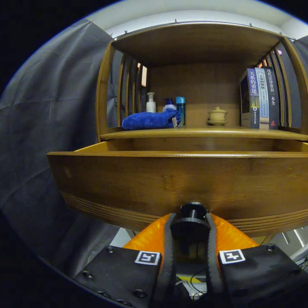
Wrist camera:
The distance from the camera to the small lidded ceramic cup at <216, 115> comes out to 49 cm.
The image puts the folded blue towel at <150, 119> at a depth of 43 cm.
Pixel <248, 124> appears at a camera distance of 37 cm.
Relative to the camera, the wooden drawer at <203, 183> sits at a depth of 13 cm.
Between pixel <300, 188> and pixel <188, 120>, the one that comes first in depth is pixel <300, 188>.
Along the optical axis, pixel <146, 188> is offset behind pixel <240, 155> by 5 cm.
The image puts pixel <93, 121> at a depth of 92 cm.
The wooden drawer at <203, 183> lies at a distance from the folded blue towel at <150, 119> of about 35 cm.
